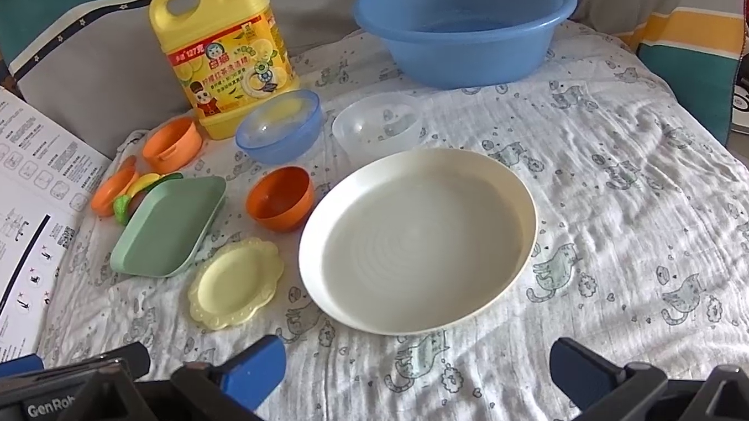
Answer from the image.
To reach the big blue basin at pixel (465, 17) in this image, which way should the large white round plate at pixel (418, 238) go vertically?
up
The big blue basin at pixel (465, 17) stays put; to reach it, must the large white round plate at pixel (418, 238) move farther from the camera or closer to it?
farther
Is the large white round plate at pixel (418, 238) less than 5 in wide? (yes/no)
no
